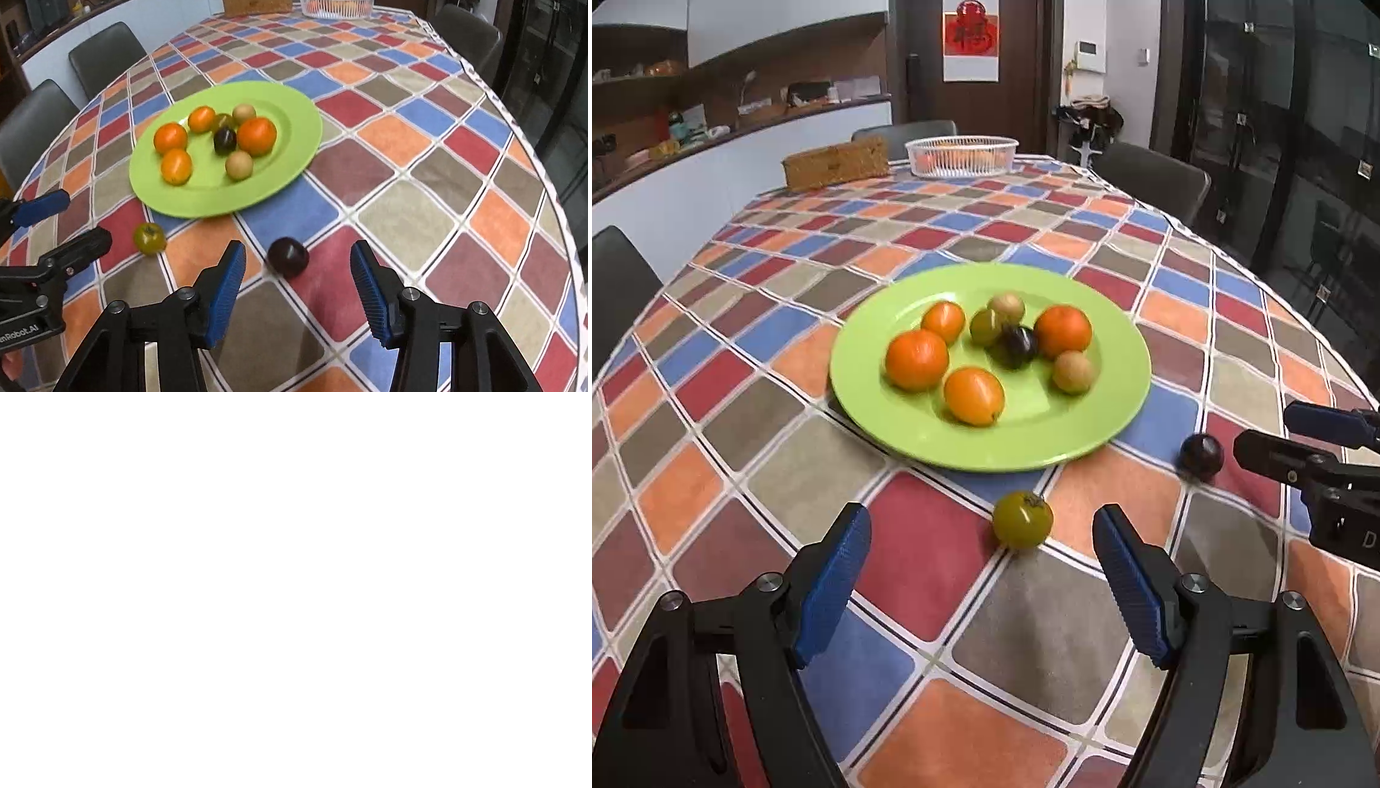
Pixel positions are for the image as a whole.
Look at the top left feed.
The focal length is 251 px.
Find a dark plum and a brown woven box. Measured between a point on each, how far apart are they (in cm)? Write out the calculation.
Dark plum: pixel (288, 258), depth ≈ 15.9 cm
Brown woven box: pixel (256, 2), depth ≈ 72.8 cm
Difference in the image plane ≈ 70.3 cm
Depth difference = 72.8 - 15.9 = 56.9 cm
Distance = sqrt(difference in the image plane^2 + depth difference^2) = sqrt(70.3^2 + 56.9^2) = 90.4 cm
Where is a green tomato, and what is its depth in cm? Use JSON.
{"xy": [150, 238], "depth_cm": 16.9}
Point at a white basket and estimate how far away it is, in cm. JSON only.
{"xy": [337, 3], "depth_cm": 58.5}
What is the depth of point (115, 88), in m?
0.459
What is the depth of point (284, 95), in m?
0.297
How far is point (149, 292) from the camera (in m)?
0.159
